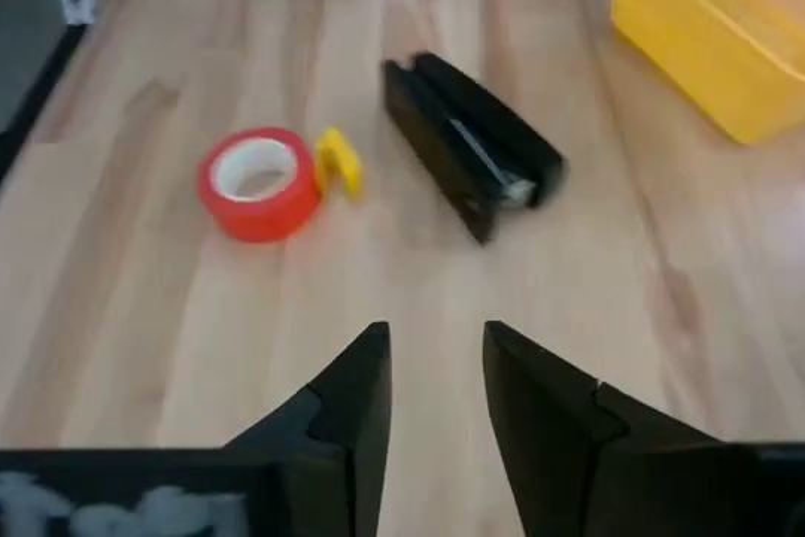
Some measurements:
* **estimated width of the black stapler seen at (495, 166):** 51 mm
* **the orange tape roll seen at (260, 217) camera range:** 242 mm
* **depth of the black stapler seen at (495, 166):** 240 mm
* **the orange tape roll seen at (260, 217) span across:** 58 mm
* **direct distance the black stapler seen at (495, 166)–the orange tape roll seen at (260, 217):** 119 mm
